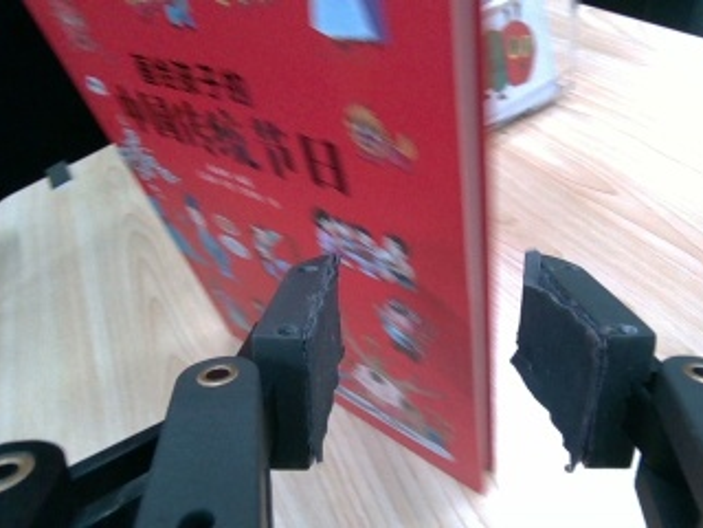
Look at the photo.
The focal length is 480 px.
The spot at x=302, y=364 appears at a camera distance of 6.5 cm.
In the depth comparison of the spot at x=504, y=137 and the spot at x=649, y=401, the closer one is the spot at x=649, y=401.
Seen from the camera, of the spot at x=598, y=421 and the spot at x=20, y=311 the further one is the spot at x=20, y=311.
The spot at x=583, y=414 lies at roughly 7.0 cm from the camera.
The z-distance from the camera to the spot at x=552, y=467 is 20.1 cm.
